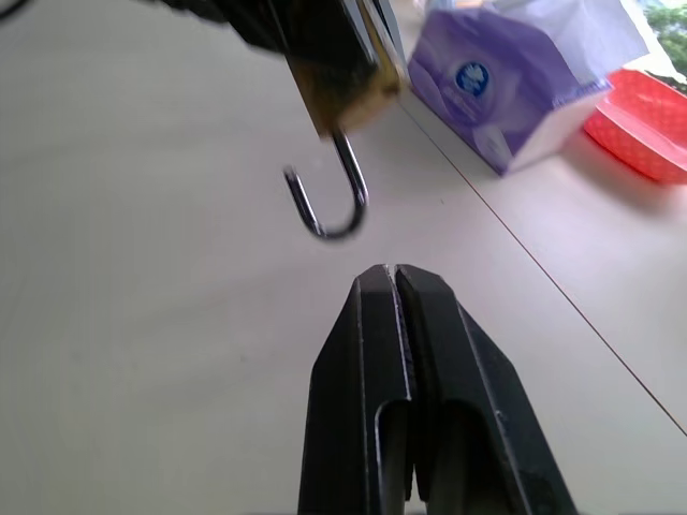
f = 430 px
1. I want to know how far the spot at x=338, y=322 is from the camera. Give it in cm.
Around 7.2cm.
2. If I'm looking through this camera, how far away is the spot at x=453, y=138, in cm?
That's 36.1cm.
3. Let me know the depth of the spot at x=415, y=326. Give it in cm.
6.9cm from the camera.
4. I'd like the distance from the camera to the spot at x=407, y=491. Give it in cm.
About 6.0cm from the camera.
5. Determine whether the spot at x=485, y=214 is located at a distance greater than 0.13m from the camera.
yes
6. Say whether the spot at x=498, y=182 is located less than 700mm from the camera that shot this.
yes
